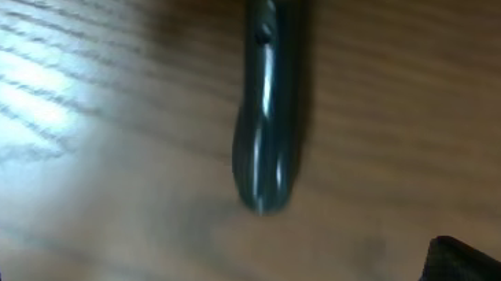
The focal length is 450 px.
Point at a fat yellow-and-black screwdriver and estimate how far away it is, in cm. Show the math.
Position in the image: (266, 148)
Endpoints: (246, 36), (303, 42)
Apparent span = sqrt((303 - 246)^2 + (42 - 36)^2) = 57 px
Physical span: about 1.7 cm
Depth = focal length * physical span / apparent span = 450 * 1.7 / 57 = 13.4 cm
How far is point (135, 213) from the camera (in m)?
0.176
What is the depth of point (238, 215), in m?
0.177
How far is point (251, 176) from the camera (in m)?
0.145
